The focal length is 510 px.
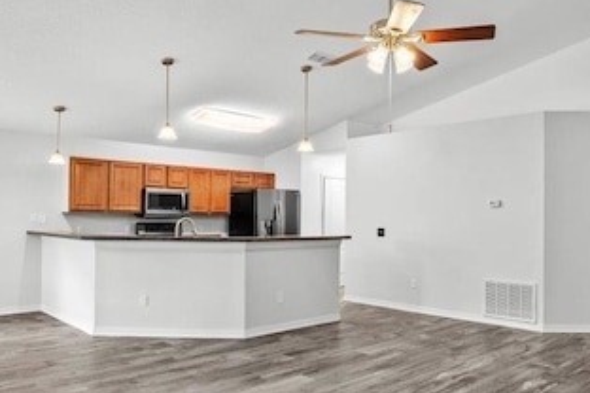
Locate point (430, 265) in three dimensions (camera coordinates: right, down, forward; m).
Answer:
(1.82, 0.94, 6.81)

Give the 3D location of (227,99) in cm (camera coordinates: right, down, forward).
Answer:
(-85, -122, 655)

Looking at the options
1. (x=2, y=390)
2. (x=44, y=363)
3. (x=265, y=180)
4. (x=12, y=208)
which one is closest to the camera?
(x=2, y=390)

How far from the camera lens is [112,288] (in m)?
5.39

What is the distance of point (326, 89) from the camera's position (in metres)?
6.66

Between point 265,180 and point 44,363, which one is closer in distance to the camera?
point 44,363

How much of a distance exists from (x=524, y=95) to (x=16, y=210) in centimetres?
683

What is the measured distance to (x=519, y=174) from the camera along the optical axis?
19.8 feet

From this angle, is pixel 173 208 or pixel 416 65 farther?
pixel 173 208

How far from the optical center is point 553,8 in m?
5.06

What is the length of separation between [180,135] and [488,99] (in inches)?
174

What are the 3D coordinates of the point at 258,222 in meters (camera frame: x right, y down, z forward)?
(-0.49, 0.35, 6.79)

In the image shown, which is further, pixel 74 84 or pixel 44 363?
pixel 74 84

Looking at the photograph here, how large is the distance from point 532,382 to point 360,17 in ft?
11.3

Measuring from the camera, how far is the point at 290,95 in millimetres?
6647

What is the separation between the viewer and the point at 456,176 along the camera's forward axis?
21.7 feet

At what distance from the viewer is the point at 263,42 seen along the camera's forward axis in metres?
5.12

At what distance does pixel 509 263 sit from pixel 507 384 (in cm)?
249

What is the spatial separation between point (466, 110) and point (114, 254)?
500 cm

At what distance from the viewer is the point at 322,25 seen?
487 cm

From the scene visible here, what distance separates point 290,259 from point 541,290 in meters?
2.89

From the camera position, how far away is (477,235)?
638 cm

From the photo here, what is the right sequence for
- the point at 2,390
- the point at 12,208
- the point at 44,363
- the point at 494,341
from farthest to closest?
the point at 12,208 > the point at 494,341 > the point at 44,363 > the point at 2,390
